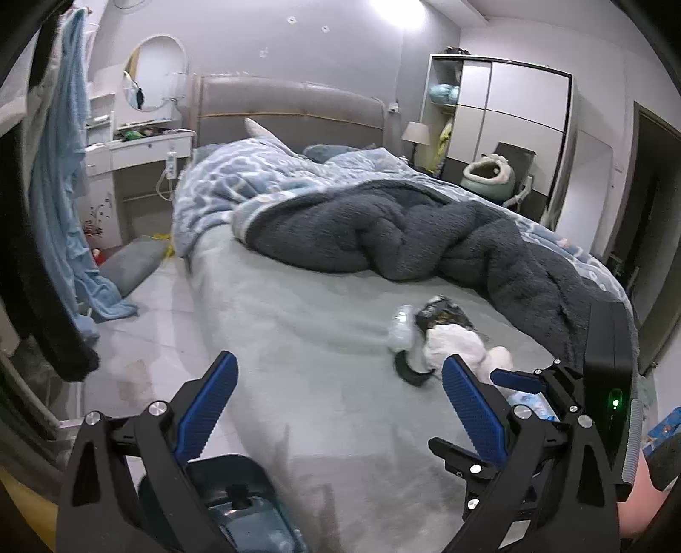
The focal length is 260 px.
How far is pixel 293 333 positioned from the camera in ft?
1.09

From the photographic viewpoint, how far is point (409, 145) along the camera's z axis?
2265mm

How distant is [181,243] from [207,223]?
5.47 inches

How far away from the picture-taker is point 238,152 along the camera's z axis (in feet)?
2.96

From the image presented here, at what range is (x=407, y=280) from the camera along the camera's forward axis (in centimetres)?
48.3

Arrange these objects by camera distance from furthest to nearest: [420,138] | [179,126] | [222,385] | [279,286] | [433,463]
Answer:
[420,138] > [179,126] > [279,286] > [433,463] > [222,385]

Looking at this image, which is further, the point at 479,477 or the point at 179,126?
the point at 179,126

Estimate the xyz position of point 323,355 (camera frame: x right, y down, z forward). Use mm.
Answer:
(-18, 88, 305)

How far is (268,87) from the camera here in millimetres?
1311

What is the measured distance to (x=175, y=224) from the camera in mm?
682

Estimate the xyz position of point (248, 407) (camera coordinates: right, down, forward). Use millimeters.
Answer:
(-109, 153, 280)

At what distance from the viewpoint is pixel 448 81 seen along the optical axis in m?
2.00

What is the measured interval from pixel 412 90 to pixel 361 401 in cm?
276.6

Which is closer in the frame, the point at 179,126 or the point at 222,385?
the point at 222,385

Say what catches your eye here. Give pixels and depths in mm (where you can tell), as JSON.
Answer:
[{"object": "dark snack bag", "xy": [442, 317], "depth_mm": 329}, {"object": "crumpled clear bottle", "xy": [401, 329]}, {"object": "bed", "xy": [298, 340], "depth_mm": 322}, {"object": "dark blanket", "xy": [404, 238], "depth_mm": 483}]

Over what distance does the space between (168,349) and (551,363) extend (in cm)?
104.6

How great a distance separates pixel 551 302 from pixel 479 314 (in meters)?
0.15

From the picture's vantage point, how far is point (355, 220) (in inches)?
16.39
